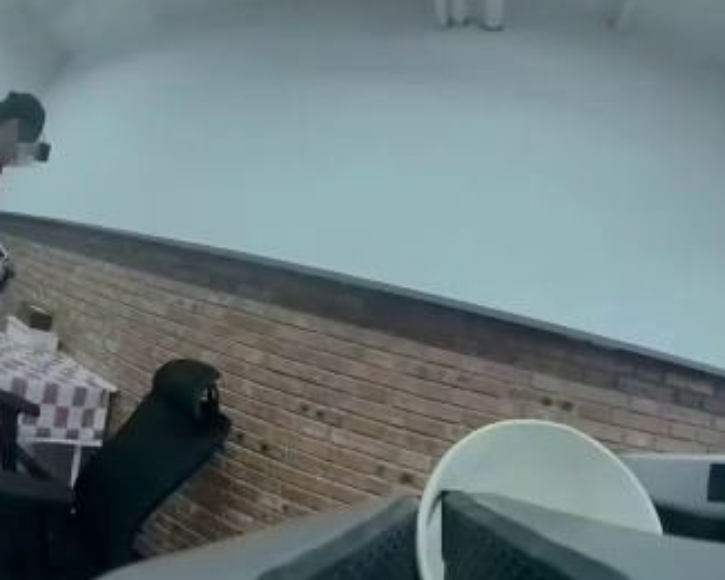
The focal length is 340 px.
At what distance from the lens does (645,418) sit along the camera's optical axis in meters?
0.828

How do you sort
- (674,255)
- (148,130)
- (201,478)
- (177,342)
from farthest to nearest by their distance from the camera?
(148,130) → (177,342) → (201,478) → (674,255)

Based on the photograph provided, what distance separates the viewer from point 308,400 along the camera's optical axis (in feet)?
3.743

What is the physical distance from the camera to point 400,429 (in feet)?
3.391

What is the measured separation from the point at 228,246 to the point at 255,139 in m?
0.497

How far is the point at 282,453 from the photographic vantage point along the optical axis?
1105 millimetres

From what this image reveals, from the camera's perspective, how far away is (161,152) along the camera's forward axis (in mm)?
1553

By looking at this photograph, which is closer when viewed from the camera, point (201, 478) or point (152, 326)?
point (201, 478)

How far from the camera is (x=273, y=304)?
129.1cm

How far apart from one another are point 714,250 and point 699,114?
2.336 ft

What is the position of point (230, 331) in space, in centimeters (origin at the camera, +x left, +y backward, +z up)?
(51.6, -130.4, -15.3)

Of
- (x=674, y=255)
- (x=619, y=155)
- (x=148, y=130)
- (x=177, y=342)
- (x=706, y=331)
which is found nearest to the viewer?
(x=706, y=331)

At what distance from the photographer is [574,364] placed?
37.52 inches

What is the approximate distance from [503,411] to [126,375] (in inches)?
62.12

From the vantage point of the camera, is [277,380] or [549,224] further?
[277,380]

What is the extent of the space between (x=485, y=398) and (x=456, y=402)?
9.7cm

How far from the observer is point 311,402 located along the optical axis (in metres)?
1.136

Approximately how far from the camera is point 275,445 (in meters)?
1.120

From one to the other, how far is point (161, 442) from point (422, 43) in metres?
1.872

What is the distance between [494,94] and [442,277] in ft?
2.690

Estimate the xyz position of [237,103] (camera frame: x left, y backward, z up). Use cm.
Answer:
(60.6, -151.9, 88.0)

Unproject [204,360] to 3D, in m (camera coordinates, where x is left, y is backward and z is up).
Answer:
(0.634, -1.297, -0.265)

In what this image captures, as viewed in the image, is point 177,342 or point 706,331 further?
point 177,342
